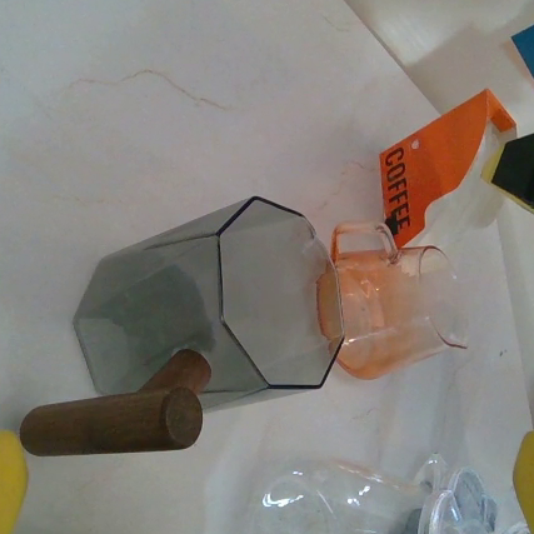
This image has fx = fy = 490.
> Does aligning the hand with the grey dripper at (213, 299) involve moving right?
No.
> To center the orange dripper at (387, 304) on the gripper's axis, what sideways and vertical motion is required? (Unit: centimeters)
8.5 centimeters right, 9.9 centimeters down.
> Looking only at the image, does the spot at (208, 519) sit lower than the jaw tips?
Yes.
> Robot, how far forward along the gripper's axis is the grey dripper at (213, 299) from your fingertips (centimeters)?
8.6 centimeters.
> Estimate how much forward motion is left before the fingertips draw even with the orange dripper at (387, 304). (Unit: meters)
0.236 meters.
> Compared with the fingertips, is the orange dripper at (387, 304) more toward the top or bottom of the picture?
Top.
